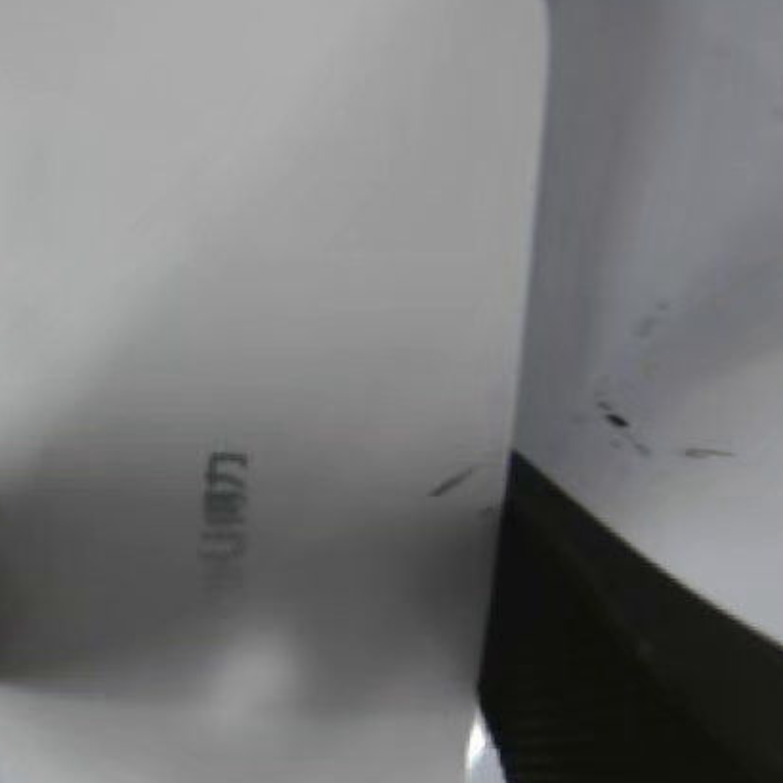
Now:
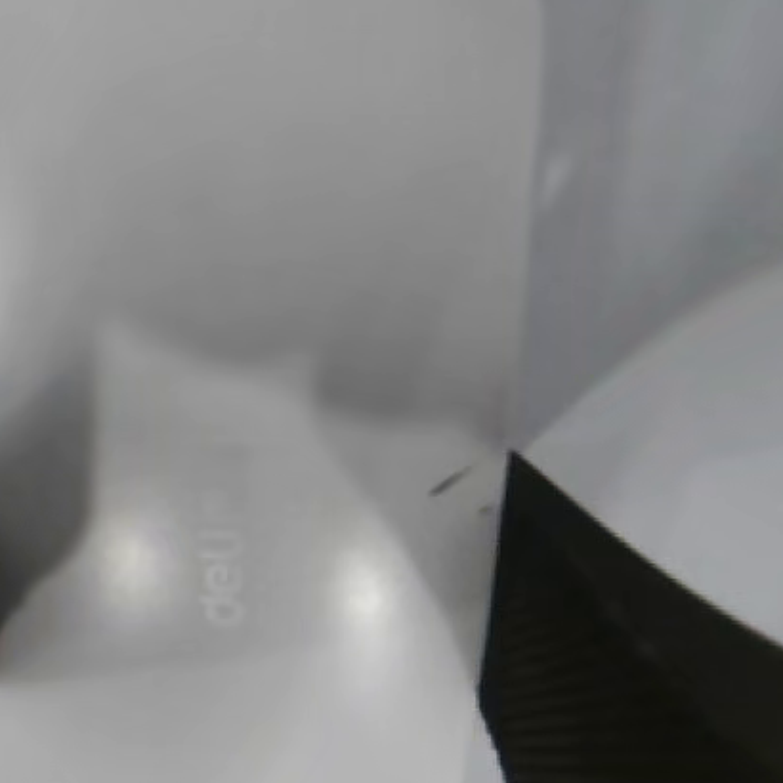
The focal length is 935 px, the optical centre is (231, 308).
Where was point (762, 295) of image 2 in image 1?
out of view
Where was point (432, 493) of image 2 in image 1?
moved
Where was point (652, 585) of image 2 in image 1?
on the gripper
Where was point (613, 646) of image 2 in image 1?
on the gripper
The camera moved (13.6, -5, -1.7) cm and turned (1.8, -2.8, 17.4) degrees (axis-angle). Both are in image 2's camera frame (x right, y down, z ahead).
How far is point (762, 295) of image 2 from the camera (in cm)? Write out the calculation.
Match in image 1: out of view, so can't triangulate
Depth by eye ~ 11.6 cm
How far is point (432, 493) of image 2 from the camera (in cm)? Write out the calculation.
Match in image 1: it moved, so can't triangulate
Depth by eye ~ 10.3 cm
